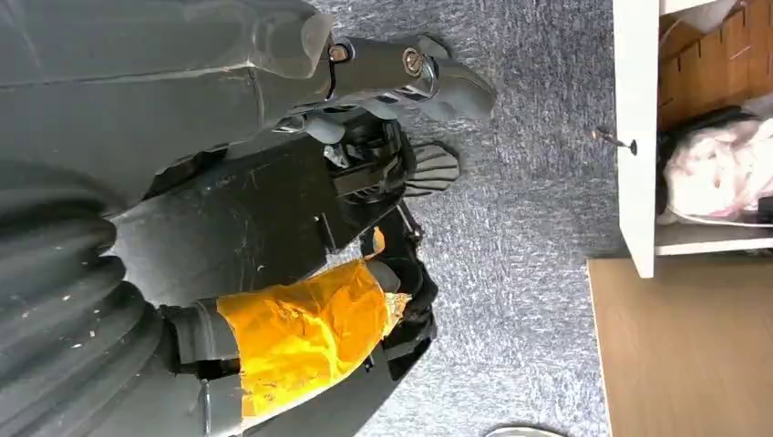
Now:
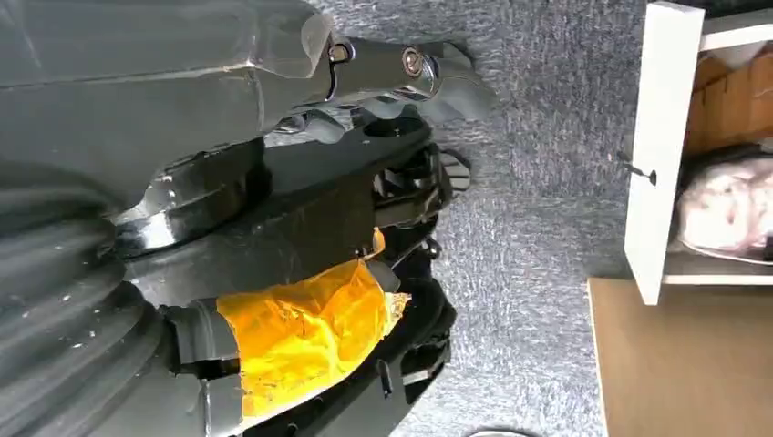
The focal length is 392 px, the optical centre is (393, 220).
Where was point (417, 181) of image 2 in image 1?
[375, 151]
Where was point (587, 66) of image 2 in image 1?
[561, 46]
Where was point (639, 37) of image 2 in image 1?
[609, 12]
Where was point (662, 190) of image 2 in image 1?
[643, 159]
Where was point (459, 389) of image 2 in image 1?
[472, 385]
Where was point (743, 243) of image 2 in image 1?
[734, 207]
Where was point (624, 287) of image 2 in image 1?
[623, 266]
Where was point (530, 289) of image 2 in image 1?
[530, 276]
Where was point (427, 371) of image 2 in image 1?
[410, 345]
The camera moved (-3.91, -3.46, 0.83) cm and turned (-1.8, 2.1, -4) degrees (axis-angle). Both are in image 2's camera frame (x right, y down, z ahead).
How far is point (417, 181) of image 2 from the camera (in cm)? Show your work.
Match in image 1: (375, 151)
Lens distortion: small
Corrected for the turn = (375, 151) rotated by (1.8, -2.1, 4) degrees = (366, 136)
Shift in x = 366 − 417 = -51 px
Pixels from centre = 366 − 393 = -27 px
Depth = (focal length × move right − pixels from centre × move ahead) / shift = (392 × (-3.91) − (-27) × 0.83) / (-51) = (-1532.72 − (-22.41)) / (-51) = -1510.31 / (-51) = 29.6 cm
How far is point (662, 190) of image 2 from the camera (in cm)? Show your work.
Match in image 1: (643, 159)
Lens distortion: small
Corrected for the turn = (643, 159) rotated by (1.8, -2.1, 4) degrees = (628, 165)
Shift in x = 628 − 662 = -34 px
Pixels from centre = 628 − 393 = 235 px
Depth = (focal length × move right − pixels from centre × move ahead) / shift = (392 × (-3.91) − 235 × 0.83) / (-34) = (-1532.72 − 195.05) / (-34) = -1727.77 / (-34) = 50.8 cm
